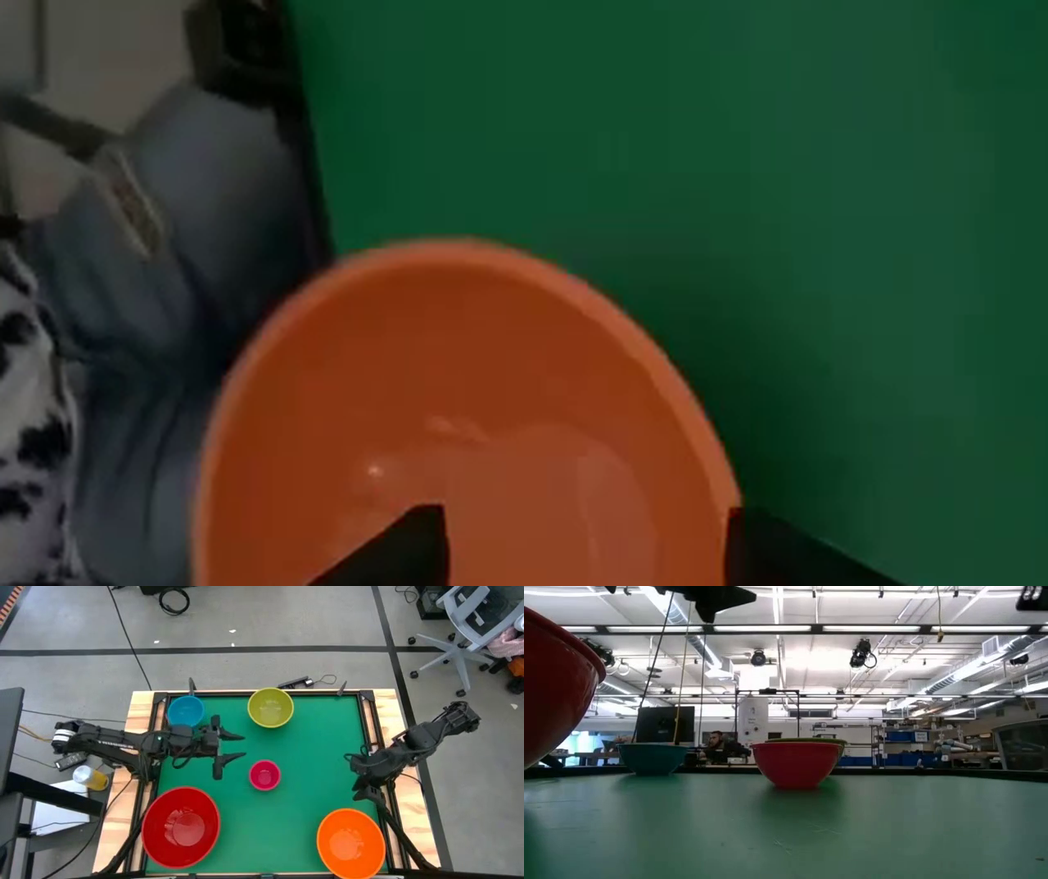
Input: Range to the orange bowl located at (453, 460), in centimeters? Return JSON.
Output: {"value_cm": 35.2}
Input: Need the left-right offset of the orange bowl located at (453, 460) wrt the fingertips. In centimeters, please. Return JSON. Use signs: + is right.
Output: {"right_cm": -3.4}
